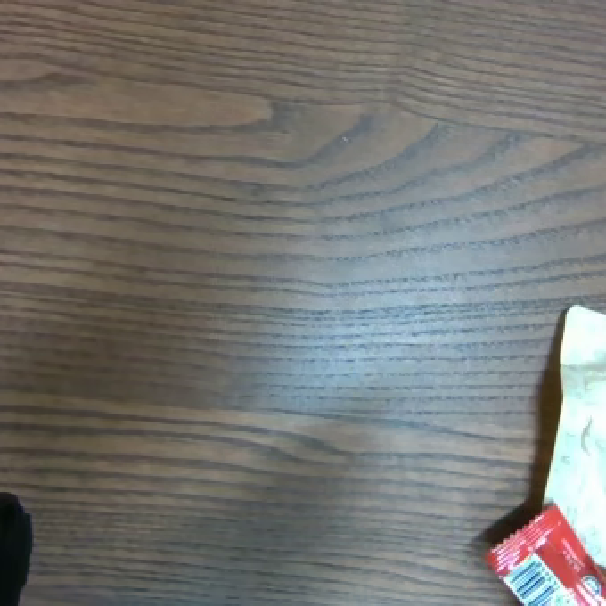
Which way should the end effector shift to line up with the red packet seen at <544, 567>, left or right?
Right

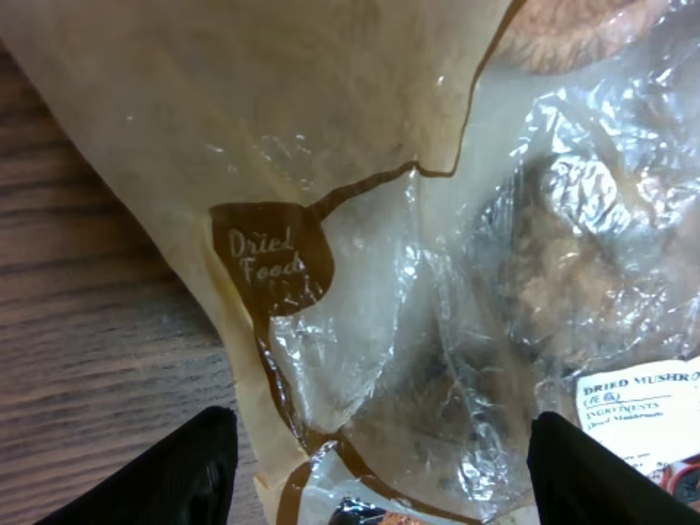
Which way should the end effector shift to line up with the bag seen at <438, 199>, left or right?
Right

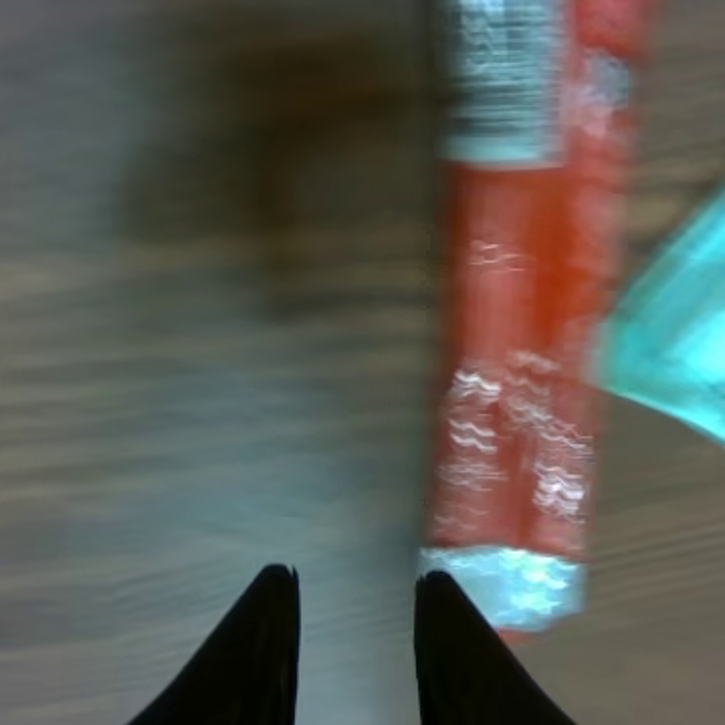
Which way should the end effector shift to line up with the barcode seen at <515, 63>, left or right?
Right

